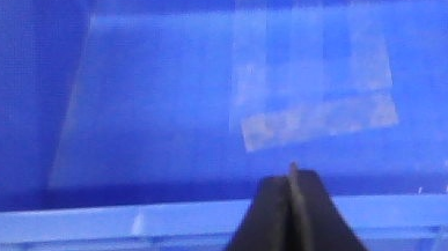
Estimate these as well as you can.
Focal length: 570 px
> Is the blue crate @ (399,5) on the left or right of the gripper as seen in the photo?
Right.
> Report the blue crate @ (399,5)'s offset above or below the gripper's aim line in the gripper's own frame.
Down 2.4 in.
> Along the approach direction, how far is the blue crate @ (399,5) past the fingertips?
15.8 in.
